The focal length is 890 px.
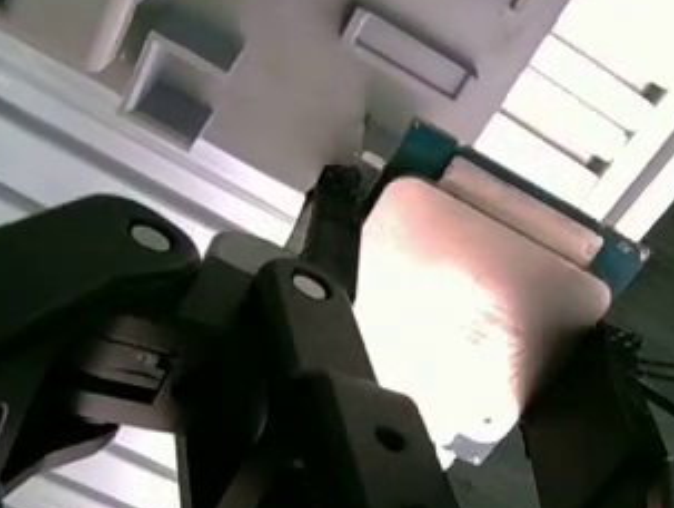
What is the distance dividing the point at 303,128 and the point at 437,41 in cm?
7.0

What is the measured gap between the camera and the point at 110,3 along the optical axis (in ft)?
0.807

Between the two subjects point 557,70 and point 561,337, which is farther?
point 557,70

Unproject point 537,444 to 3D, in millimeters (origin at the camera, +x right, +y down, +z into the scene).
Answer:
(34, 32, 145)

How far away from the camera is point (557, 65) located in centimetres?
39.0

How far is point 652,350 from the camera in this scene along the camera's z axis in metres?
1.424

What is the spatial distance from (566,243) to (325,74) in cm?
26.7

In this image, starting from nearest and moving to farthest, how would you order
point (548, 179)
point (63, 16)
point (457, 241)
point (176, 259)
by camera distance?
point (176, 259) < point (457, 241) < point (63, 16) < point (548, 179)

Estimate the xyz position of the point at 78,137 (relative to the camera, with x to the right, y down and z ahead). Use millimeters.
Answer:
(-118, -53, 422)

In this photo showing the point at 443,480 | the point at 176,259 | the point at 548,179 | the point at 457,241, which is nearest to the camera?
the point at 443,480

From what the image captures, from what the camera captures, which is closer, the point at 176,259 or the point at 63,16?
the point at 176,259

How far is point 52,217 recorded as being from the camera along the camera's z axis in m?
0.103

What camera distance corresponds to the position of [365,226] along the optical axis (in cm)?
13.7

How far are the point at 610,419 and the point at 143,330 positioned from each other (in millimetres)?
71

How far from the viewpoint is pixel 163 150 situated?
42.3 cm

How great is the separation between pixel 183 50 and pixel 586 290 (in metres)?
0.249

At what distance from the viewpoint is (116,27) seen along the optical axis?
9.90 inches

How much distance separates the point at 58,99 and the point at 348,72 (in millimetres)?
132

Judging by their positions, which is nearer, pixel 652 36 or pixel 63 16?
pixel 63 16

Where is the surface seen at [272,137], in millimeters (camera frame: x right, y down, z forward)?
(-28, -51, 407)

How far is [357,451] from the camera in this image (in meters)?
0.080

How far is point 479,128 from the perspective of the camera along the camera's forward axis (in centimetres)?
39.7

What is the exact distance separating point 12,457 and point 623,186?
0.361m
